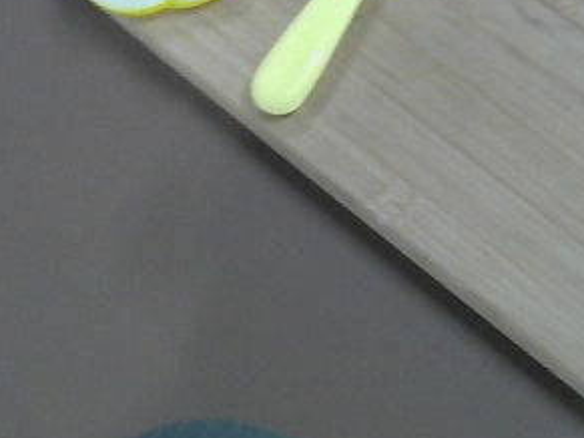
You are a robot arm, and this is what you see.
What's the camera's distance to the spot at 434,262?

0.341 meters

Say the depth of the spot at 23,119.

0.391 meters

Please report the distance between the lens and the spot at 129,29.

0.384 meters

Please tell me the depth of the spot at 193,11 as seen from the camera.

0.375 meters

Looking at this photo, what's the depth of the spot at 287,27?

0.368 meters

